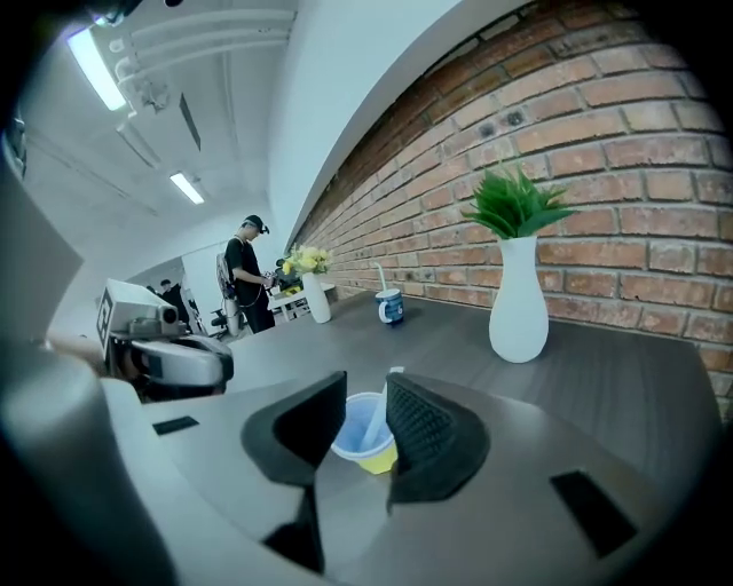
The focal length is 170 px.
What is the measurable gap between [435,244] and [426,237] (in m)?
0.042

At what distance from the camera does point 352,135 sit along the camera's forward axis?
0.526 meters

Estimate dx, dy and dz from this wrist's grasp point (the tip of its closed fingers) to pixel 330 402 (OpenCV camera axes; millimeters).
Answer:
(-13, 10, -21)

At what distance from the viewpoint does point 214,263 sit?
331.8cm

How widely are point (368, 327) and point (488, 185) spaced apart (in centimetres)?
46.6

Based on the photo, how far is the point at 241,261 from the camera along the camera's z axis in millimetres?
1321

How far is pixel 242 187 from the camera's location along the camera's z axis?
3.077m

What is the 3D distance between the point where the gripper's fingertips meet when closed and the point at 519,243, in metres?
0.264

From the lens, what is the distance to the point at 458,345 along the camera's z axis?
0.335 metres

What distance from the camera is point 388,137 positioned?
50.2 cm

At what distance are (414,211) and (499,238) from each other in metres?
0.383

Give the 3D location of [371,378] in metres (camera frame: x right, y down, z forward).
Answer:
(0.010, 0.174, 0.316)

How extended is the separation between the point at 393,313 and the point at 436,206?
1.130ft

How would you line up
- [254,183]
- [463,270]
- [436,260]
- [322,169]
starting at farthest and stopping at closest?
1. [254,183]
2. [322,169]
3. [436,260]
4. [463,270]

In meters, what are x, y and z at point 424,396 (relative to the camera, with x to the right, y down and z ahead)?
(0.027, 0.051, 0.072)

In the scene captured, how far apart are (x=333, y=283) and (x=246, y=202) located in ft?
12.646

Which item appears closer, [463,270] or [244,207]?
[463,270]

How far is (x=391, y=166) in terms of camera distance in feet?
1.816

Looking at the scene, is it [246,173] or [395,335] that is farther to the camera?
[246,173]

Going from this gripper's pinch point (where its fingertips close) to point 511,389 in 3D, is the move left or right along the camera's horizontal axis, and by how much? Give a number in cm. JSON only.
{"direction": "right", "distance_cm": 22.3}

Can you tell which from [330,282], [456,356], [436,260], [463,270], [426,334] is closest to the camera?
[456,356]

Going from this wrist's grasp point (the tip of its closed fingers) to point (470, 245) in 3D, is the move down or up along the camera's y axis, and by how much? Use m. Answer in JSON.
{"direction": "up", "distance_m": 0.174}

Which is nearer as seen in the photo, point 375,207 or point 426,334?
point 426,334

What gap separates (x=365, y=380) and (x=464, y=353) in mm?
203

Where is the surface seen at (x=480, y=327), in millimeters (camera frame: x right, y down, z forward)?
(271, 91, 363)

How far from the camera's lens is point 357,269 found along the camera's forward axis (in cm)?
107.1

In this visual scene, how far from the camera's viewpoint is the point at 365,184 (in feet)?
2.344
